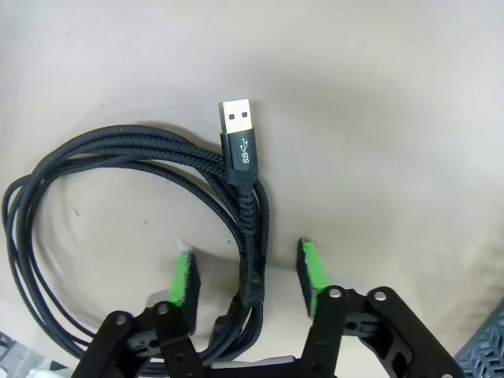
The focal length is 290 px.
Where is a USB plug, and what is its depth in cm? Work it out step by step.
Location: (238, 130)
Endpoints: (234, 101), (243, 191)
Size in the image = √((243 - 234)² + (191 - 101)²) = 90 px
Real size ≈ 3.6 cm
Distance = focal length × real size / size in the image = 290 × 3.6 / 90 = 11.6 cm
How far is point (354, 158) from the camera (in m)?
0.132
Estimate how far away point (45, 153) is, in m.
0.127
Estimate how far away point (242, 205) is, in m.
0.122
